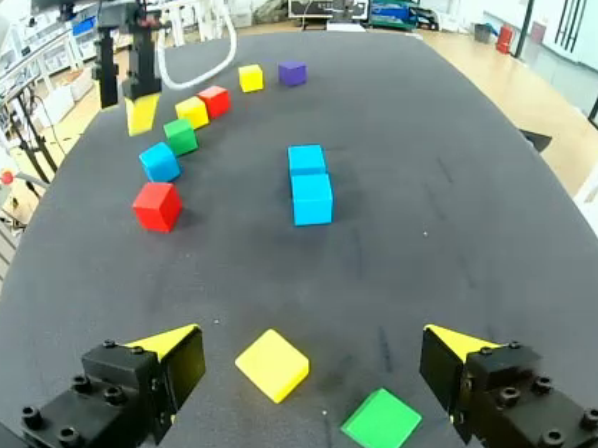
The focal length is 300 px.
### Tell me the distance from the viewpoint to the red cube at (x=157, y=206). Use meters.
0.220 m

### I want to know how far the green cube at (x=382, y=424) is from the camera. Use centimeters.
12.8 cm

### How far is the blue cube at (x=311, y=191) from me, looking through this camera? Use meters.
0.235 m

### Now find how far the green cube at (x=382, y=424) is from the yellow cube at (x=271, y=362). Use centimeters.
6.7 cm

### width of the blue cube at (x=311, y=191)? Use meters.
0.029 m

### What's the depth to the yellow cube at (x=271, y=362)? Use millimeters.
149 mm

